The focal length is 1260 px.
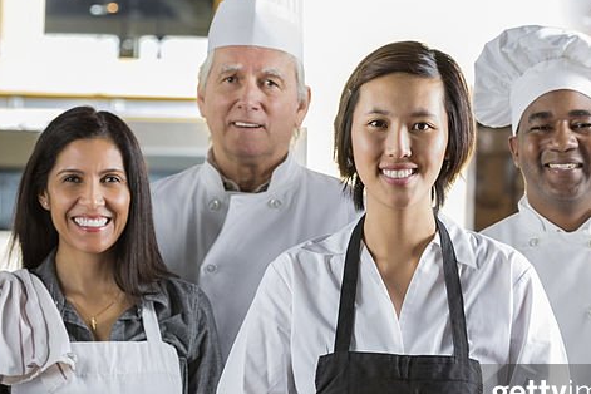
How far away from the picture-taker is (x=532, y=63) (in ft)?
7.40

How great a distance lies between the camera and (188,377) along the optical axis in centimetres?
210

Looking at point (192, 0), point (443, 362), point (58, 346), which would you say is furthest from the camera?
point (192, 0)

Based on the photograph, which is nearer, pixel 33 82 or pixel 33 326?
pixel 33 326

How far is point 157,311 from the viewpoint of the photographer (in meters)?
2.10

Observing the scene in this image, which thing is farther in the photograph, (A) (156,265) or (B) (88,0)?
(B) (88,0)

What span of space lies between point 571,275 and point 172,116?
1371mm

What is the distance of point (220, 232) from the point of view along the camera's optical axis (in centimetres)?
234

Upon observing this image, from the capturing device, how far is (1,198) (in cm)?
336

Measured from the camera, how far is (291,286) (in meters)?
1.73

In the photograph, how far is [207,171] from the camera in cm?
236

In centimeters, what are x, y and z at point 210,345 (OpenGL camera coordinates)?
(-14, -25, -212)

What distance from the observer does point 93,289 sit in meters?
2.12

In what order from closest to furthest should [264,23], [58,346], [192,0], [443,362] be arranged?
1. [443,362]
2. [58,346]
3. [264,23]
4. [192,0]

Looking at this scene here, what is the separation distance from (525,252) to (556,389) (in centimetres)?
54

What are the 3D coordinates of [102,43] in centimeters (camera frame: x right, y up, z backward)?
(-49, 39, -327)

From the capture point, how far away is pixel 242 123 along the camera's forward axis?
7.57ft

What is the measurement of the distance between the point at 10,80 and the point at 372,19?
1186mm

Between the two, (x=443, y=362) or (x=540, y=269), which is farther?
(x=540, y=269)

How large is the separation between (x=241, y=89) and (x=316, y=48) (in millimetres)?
399

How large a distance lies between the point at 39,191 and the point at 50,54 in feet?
4.52

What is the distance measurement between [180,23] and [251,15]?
2.57ft

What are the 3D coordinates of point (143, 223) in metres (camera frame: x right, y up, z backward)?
(-0.25, -0.05, -2.12)
